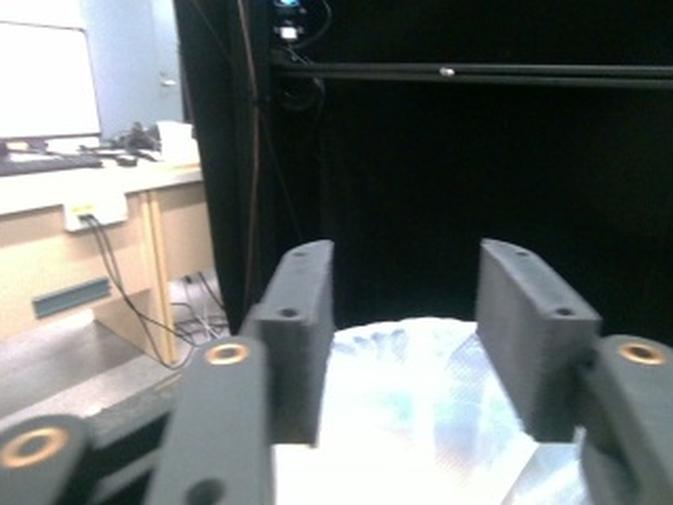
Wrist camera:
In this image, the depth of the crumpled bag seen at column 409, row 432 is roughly 29.9 cm.
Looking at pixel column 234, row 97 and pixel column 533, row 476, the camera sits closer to pixel column 533, row 476.
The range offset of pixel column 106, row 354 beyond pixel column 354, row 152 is 44.8 cm.
